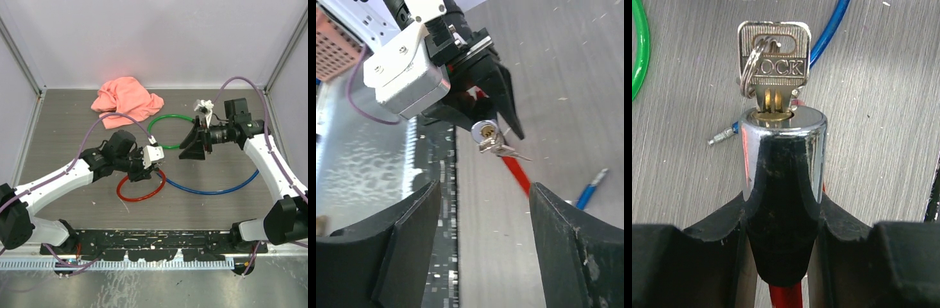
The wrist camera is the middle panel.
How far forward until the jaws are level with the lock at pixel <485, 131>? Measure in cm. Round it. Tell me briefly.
About 7 cm along the axis.
